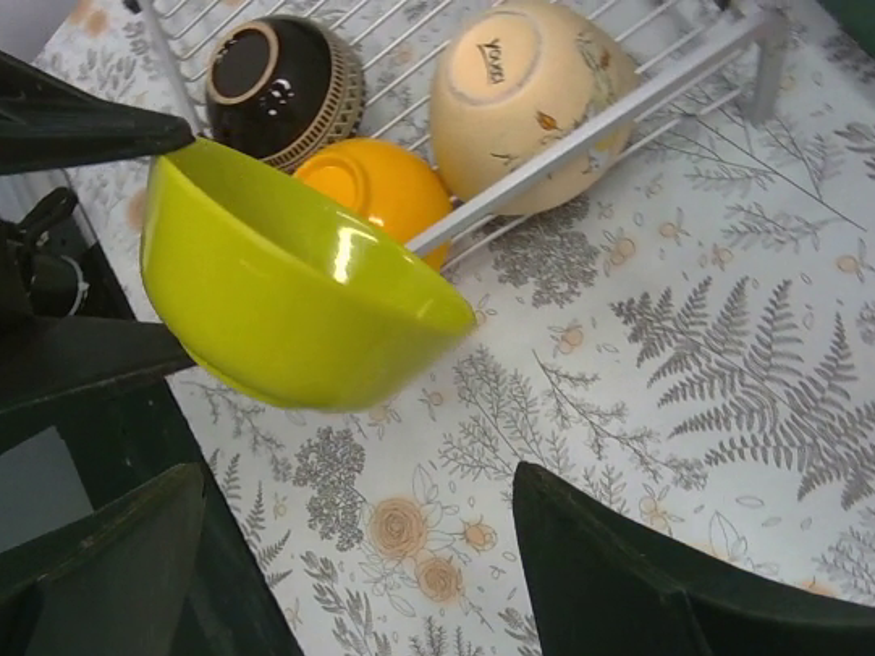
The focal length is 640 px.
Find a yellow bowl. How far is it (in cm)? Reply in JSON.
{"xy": [285, 291], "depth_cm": 14.9}
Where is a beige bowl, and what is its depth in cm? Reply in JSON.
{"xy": [532, 68], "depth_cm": 29.5}
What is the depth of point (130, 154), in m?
0.157
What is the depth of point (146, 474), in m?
0.518
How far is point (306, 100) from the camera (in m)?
0.382
